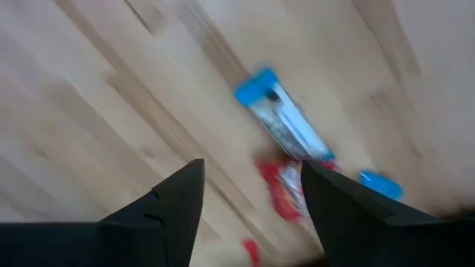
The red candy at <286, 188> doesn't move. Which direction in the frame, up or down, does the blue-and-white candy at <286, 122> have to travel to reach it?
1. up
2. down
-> 2
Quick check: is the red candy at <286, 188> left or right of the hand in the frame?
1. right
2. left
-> 1
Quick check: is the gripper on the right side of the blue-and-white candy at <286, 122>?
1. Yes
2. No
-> 2
